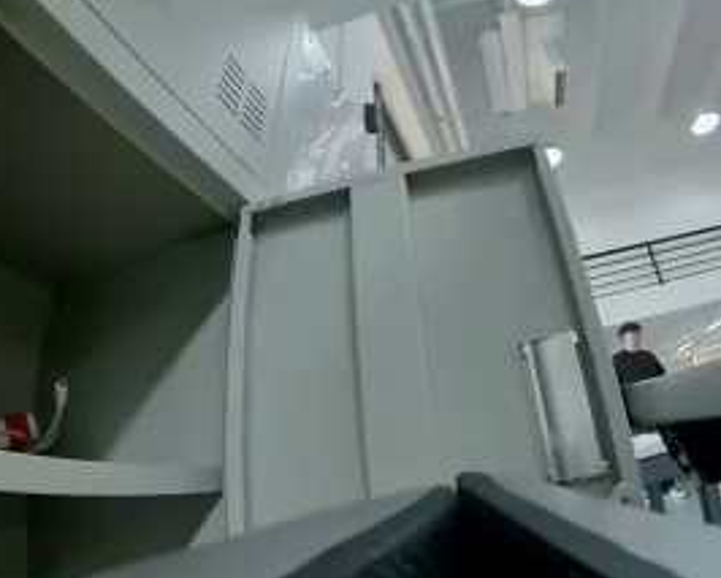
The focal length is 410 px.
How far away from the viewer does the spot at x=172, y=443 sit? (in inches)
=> 14.3 in, roughly.
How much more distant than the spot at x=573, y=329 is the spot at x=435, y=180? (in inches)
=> Around 2.9 in deeper.
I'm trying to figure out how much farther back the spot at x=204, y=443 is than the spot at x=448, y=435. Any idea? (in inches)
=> Close to 3.8 in.
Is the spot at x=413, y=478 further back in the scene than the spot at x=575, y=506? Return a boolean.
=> true
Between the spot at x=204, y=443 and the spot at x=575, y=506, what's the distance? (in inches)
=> Looks like 13.4 in.
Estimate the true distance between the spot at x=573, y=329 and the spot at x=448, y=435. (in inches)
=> Around 4.2 in.
